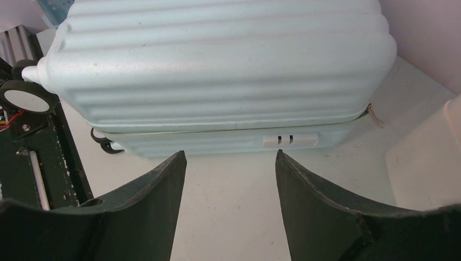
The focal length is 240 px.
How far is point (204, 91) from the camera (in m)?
0.266
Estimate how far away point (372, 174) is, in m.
0.410
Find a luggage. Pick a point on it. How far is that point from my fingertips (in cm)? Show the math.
Where the fingertips would meet: pixel (229, 157), depth ≈ 14.9 cm
Luggage: pixel (217, 71), depth ≈ 24.5 cm
Forward = object depth - fingertip depth = 24.5 - 14.9 = 9.6 cm
Right of the fingertips ≈ -1.4 cm
Down from the fingertips ≈ -7.9 cm
Total distance = √(forward² + right² + down²) = √(9.6² + (-1.4)² + (-7.9)²) = 12.5 cm
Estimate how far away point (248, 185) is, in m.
0.416
